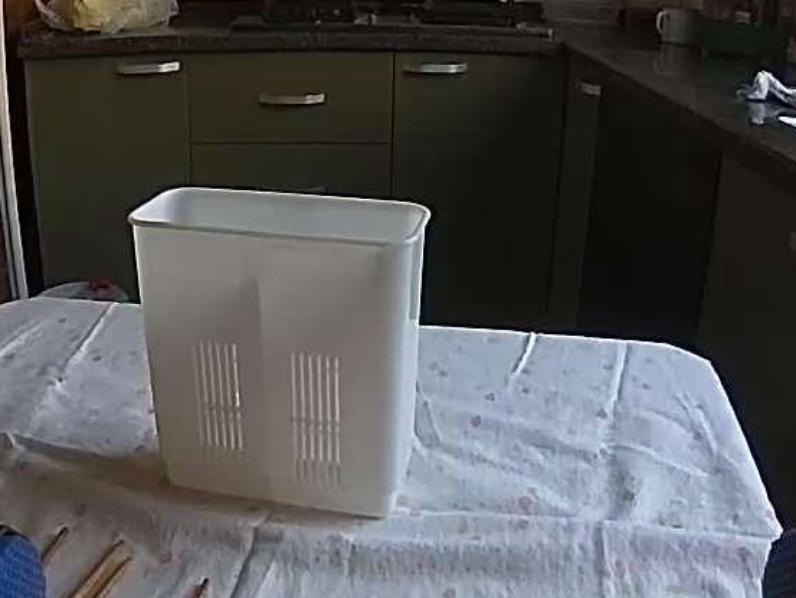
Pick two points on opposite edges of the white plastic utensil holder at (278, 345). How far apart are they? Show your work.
Real span ≈ 14.1 cm
Edge pixels: (145, 342), (418, 361)
Apparent span = sqrt((418 - 145)^2 + (361 - 342)^2) = 274 px
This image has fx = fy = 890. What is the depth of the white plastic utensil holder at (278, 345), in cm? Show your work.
Depth = focal length * real span / apparent span = 890 * 14.1 / 274 = 45.8 cm
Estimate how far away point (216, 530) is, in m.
0.438
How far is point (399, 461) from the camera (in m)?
0.451
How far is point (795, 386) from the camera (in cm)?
94.5
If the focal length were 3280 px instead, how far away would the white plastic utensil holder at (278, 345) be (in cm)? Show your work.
Depth = focal length * real span / apparent span = 3280 * 14.1 / 274 = 168.8 cm
